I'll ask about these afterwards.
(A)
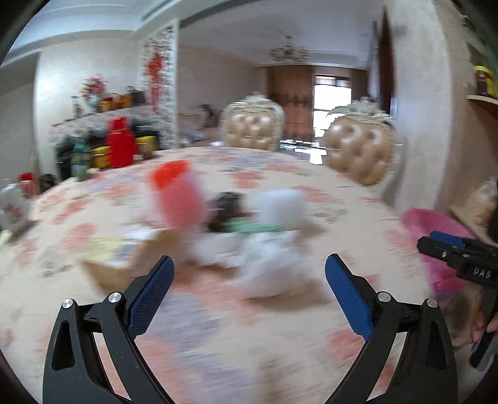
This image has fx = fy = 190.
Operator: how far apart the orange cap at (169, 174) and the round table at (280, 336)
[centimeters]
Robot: 23cm.
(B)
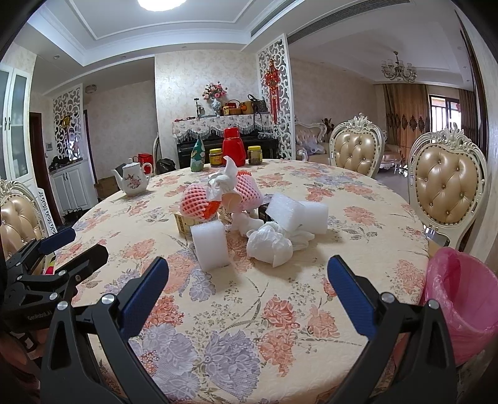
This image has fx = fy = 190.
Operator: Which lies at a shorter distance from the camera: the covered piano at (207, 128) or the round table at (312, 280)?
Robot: The round table.
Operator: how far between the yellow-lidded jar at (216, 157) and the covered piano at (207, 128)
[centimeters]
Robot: 175cm.
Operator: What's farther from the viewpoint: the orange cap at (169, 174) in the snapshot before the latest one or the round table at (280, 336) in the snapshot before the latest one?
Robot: The orange cap.
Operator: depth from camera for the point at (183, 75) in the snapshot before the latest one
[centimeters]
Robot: 298cm.
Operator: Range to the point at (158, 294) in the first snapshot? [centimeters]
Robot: 9cm.
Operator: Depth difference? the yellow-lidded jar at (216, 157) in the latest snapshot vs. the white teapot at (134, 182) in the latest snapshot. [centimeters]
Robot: 42cm.
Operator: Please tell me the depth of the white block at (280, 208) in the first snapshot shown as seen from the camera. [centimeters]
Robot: 28cm.
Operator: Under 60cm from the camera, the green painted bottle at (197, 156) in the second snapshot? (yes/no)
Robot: No.
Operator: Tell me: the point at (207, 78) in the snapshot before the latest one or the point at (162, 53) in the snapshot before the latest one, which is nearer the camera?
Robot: The point at (162, 53) in the snapshot before the latest one.
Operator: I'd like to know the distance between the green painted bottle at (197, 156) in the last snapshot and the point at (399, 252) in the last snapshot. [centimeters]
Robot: 106cm.
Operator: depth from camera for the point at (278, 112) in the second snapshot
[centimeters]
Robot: 274cm.
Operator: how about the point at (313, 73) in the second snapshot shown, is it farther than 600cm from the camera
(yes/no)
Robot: No.
